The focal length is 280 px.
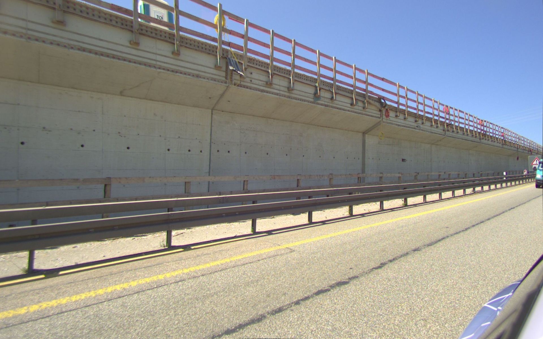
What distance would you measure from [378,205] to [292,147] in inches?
170

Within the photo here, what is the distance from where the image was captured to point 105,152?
792 cm

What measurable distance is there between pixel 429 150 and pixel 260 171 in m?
17.1

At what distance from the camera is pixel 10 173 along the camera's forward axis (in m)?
6.65

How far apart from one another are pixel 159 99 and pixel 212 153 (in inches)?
97.7

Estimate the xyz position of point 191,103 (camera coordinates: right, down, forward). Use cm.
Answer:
(-257, -204, 950)

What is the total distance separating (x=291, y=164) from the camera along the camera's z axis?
12599 millimetres

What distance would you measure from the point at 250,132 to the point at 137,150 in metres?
4.30

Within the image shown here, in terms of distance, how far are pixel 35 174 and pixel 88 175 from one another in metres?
1.12

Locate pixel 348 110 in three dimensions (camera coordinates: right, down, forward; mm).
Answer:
(3884, -2608, 13534)

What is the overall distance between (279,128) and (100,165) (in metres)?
6.94

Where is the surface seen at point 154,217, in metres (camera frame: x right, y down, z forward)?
(-3.53, 1.52, 8.74)

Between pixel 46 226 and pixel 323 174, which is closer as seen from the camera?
pixel 46 226

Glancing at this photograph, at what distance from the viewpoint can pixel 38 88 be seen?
6997 mm

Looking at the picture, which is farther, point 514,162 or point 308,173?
point 514,162

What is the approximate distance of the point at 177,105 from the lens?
30.4 ft

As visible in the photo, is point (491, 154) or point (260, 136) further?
point (491, 154)

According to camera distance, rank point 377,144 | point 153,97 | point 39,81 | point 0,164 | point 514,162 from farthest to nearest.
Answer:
point 514,162
point 377,144
point 153,97
point 39,81
point 0,164

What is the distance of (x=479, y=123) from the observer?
27165 millimetres

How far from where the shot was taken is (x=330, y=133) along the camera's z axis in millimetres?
14446

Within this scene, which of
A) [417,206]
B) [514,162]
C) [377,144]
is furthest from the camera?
[514,162]

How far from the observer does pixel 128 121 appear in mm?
8337

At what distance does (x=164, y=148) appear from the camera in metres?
8.99
